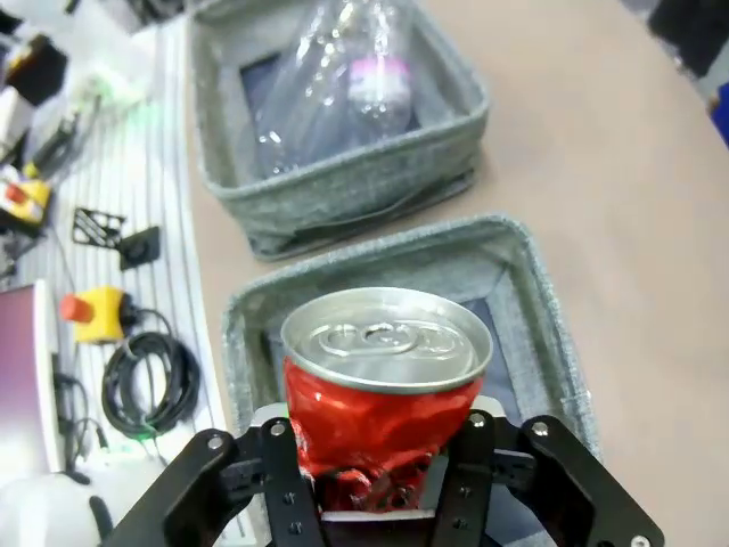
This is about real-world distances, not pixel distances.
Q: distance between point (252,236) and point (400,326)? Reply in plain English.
Going straight from point (252,236) to point (400,326) covers 268 millimeters.
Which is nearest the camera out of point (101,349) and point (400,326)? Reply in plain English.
In the comparison between point (101,349) and point (400,326), the closer to the camera is point (400,326).
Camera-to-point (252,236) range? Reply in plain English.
From where the picture was taken, point (252,236) is about 355 millimeters away.
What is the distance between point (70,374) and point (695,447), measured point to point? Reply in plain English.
Point (70,374) and point (695,447) sit about 818 millimeters from each other.
